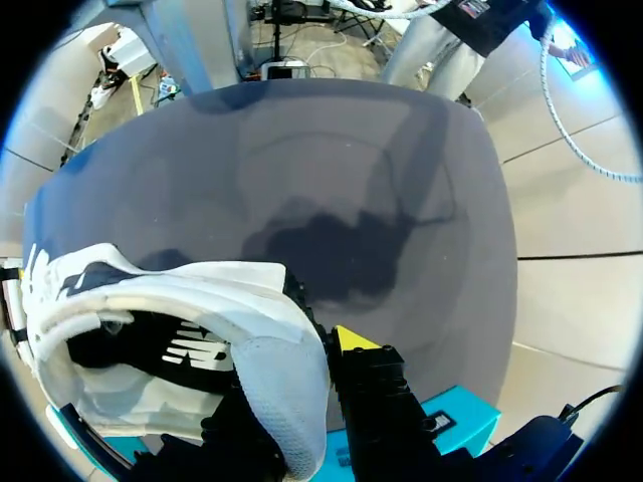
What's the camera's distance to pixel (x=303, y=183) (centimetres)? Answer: 29.2 cm
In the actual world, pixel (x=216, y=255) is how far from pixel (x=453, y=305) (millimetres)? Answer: 398 mm
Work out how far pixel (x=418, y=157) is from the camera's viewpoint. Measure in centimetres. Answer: 32.6 cm
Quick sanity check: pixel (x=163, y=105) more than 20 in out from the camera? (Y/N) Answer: N
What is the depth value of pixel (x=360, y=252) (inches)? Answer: 11.7 in
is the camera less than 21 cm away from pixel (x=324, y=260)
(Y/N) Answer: N
